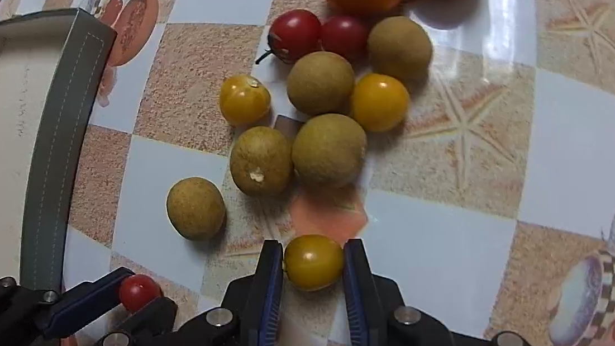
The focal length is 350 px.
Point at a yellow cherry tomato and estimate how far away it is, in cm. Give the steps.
Pixel: (312, 262)
Edge pixels: (313, 234), (313, 291)
Size in pixels = 291 - 234 = 57 px
Actual size ≈ 2.0 cm
Distance from the camera = focal length · actual size / size in pixels = 350 · 2.0 / 57 = 12.3 cm
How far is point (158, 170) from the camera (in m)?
0.162
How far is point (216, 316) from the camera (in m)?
0.077
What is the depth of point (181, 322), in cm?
15.0
